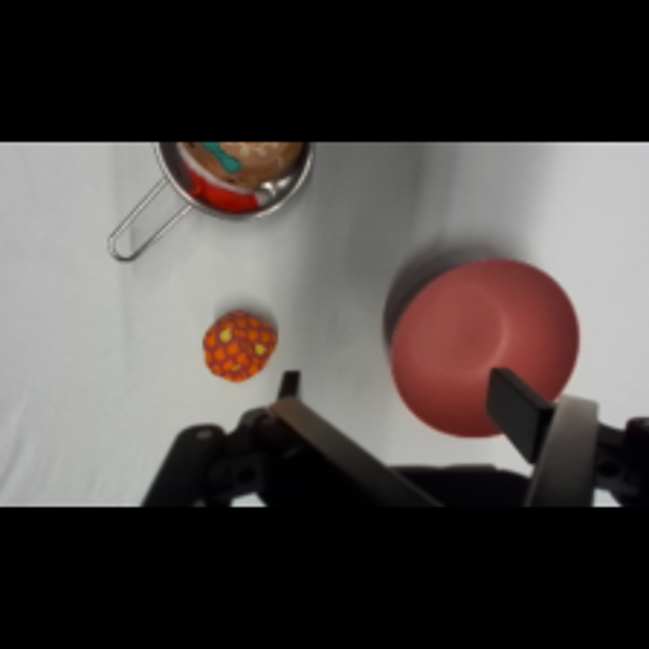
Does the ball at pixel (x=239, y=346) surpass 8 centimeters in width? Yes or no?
no
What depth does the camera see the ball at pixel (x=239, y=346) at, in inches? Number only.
13.0
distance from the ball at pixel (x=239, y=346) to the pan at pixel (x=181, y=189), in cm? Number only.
14.5
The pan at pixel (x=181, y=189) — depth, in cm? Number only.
29.9
